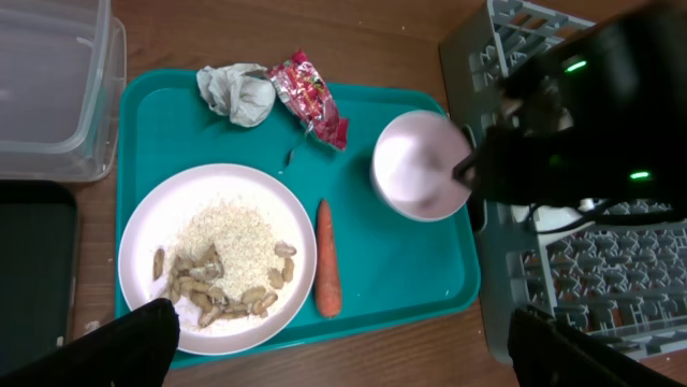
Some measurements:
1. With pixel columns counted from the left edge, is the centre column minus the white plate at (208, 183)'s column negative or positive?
positive
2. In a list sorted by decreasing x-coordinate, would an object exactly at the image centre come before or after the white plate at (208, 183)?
before
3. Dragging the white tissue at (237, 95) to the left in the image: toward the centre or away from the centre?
away from the centre
